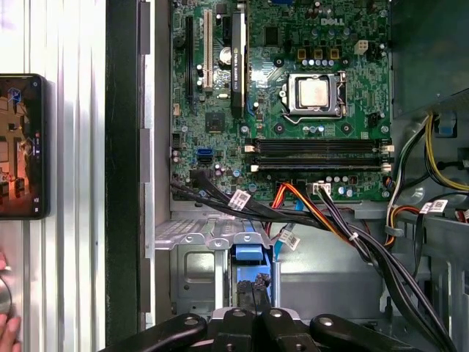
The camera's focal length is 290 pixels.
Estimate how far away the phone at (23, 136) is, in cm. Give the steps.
Actual size ≈ 16.4 cm
Endpoints: (23, 74), (23, 218)
Size in pixels = 218 - 74 = 144 px
Depth = focal length × actual size / size in pixels = 290 × 16.4 / 144 = 33.0 cm
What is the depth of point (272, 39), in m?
0.323
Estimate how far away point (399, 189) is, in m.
0.313
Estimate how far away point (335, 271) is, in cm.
33.8
